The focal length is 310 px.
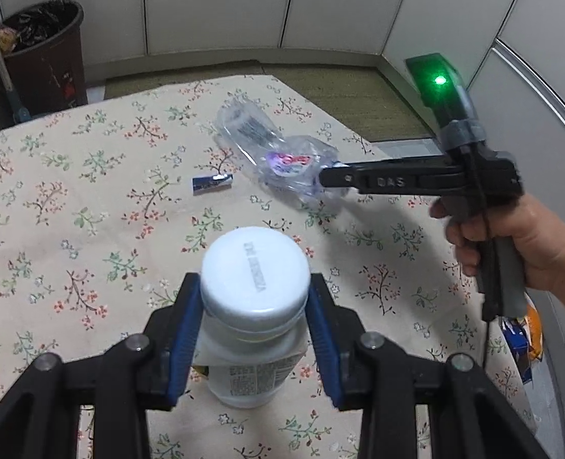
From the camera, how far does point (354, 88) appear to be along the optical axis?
0.937 meters

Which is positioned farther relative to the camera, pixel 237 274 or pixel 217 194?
pixel 217 194

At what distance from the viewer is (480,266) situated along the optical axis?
214 mm

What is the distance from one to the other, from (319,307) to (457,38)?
0.907m

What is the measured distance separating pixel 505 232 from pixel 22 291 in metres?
0.398

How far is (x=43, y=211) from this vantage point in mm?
246

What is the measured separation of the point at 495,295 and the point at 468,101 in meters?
0.148

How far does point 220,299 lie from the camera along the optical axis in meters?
0.098

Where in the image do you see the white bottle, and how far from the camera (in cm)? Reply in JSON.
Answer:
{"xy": [251, 327], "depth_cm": 10.3}

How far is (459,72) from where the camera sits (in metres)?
0.687

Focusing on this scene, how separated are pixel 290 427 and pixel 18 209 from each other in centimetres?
33.0

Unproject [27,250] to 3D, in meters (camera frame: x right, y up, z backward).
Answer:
(-0.241, -0.025, -0.226)

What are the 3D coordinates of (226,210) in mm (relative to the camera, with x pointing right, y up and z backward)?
(-54, 18, -302)

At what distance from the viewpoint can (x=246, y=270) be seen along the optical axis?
10.5cm

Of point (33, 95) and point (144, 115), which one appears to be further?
point (33, 95)

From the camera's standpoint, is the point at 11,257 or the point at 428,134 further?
the point at 428,134

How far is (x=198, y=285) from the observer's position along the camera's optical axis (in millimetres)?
106

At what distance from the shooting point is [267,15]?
717 mm
